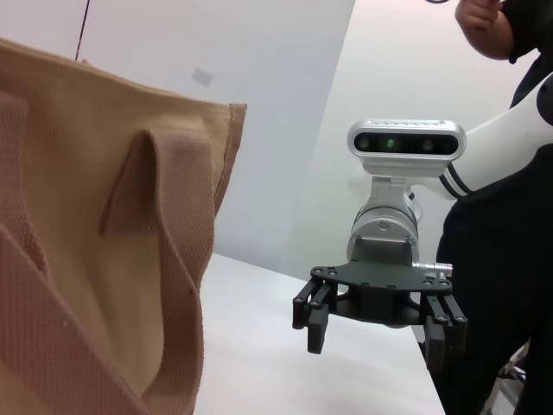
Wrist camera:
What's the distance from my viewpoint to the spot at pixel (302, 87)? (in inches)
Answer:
Its depth is about 33.5 inches.
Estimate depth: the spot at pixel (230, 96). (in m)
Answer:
0.851 meters, roughly.
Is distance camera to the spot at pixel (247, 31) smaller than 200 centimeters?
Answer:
yes
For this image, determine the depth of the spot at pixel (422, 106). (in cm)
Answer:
Roughly 153.3 centimeters.
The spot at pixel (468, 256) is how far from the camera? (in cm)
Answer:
Depth: 94.5 centimeters.
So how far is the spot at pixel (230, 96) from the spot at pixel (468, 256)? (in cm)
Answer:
Around 50.5 centimeters, point to point.
